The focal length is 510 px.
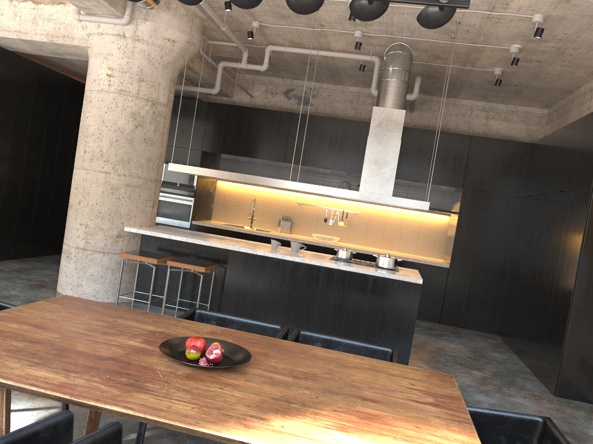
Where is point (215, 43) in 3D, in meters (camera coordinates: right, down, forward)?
(-1.14, -2.50, 7.20)

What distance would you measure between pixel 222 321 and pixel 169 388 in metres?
1.44

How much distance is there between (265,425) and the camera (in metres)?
1.85

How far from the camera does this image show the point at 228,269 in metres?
5.89

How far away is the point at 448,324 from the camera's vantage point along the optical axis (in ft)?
26.6

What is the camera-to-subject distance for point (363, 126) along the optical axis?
27.3 ft

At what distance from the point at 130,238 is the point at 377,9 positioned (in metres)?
4.76

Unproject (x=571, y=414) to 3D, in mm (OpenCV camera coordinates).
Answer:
(2576, 1805, 4814)

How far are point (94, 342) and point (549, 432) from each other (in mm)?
2161

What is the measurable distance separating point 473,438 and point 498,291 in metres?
6.45

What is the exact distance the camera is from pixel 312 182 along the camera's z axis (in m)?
9.51

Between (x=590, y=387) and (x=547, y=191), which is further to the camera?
(x=547, y=191)

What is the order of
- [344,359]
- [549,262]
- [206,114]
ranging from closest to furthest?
[344,359] < [549,262] < [206,114]

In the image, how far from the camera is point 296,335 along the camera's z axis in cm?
331

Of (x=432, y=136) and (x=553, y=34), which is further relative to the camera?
(x=432, y=136)

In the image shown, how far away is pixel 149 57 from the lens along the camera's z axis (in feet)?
20.1

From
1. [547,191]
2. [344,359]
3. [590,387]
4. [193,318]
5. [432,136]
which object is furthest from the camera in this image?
[432,136]

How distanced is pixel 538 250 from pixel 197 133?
18.4ft

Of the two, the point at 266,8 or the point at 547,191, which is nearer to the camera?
the point at 266,8

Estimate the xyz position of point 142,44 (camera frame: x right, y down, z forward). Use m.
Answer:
(-1.81, -2.08, 6.03)

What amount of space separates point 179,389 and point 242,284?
3.82m

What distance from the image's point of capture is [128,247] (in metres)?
6.31

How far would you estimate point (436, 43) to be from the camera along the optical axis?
6405 mm
